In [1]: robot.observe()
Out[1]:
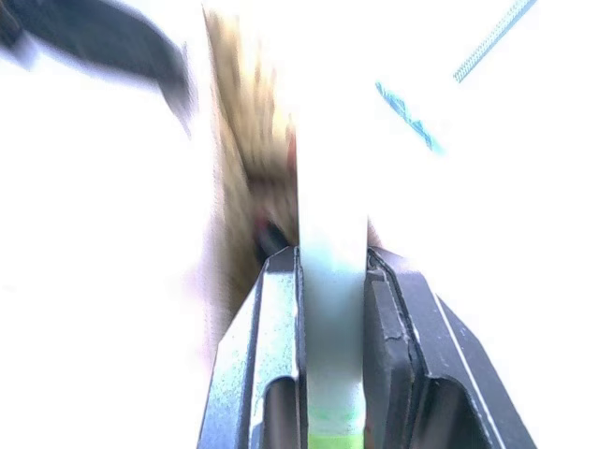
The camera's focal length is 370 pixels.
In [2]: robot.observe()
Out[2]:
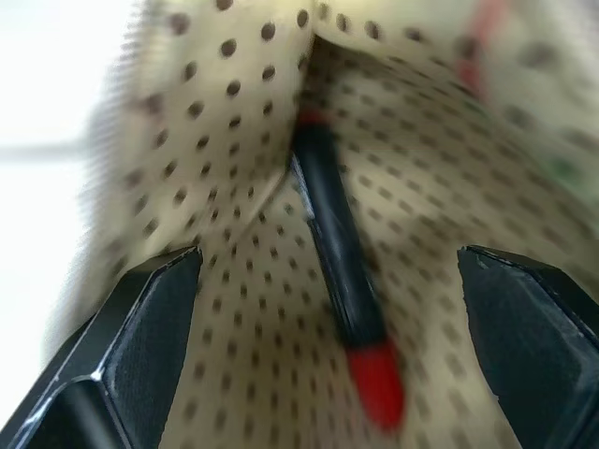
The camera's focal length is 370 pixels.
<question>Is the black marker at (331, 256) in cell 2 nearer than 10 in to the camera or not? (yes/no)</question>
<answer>yes</answer>
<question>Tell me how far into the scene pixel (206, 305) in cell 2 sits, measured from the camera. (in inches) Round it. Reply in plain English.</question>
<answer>About 5 in from the camera.</answer>
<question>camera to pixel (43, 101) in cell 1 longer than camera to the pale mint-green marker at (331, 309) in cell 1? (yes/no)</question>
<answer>yes</answer>
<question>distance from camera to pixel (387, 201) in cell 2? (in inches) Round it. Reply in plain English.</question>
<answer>Roughly 5 in.</answer>
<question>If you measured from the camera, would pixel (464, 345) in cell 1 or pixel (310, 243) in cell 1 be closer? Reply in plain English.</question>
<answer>That's pixel (464, 345) in cell 1.</answer>
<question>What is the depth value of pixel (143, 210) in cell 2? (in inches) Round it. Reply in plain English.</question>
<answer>Close to 3 in.</answer>
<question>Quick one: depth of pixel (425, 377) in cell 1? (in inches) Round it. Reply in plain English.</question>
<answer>Depth: 2 in.</answer>
